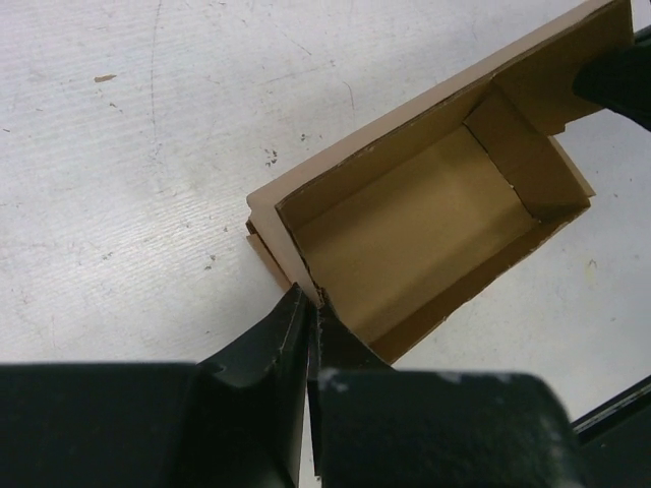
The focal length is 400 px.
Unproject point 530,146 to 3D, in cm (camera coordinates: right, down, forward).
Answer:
(13.2, -6.5, 25.3)

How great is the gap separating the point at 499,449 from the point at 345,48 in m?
0.295

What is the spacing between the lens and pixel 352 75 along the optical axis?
11.01 inches

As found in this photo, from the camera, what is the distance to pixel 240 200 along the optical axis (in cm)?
25.8

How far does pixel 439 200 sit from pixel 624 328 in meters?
0.193

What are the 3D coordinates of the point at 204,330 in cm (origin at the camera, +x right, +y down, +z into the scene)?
(-7.4, 5.1, 24.9)

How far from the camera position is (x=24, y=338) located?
22.7cm

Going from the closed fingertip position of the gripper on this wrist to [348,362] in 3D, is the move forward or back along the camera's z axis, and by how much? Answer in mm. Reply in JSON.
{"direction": "back", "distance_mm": 71}

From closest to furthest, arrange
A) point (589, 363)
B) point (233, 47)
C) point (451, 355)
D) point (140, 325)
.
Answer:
point (140, 325), point (233, 47), point (451, 355), point (589, 363)

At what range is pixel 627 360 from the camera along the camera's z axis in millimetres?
318

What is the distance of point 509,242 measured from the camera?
0.943 feet

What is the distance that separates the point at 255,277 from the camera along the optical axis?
0.257 meters

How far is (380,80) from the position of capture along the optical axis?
28.4 cm

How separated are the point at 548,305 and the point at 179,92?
1.002ft

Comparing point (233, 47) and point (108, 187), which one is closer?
point (108, 187)

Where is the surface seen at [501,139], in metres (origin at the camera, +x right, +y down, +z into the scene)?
(0.121, -0.073, 0.268)

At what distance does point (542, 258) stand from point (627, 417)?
0.482ft

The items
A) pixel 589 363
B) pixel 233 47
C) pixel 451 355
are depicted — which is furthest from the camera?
pixel 589 363

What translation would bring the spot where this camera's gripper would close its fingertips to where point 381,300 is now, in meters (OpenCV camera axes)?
(0.044, 0.017, 0.116)

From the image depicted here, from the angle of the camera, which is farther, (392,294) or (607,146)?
(607,146)

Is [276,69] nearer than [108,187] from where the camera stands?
No

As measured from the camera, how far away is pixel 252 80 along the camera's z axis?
0.264m

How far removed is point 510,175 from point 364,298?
138 millimetres

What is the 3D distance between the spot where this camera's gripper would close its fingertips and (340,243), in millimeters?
117

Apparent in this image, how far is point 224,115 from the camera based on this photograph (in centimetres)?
25.8

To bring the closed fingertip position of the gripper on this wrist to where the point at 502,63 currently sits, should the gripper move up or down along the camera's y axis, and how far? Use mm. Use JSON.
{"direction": "up", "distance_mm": 90}
